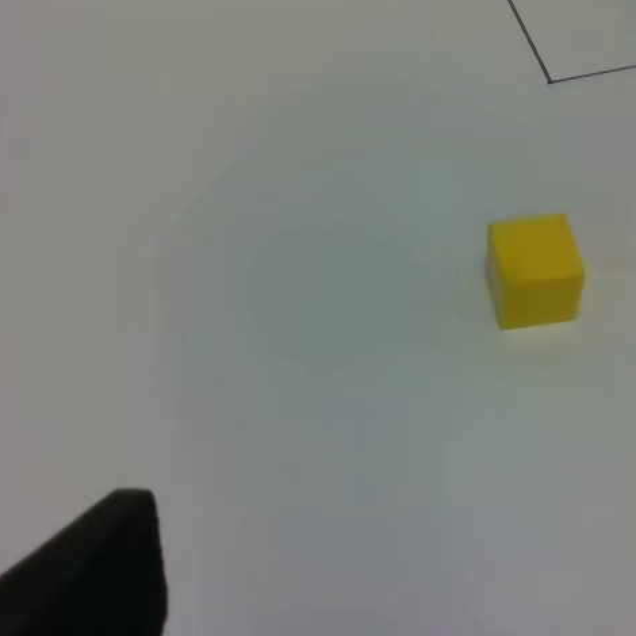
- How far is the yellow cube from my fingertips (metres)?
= 0.285
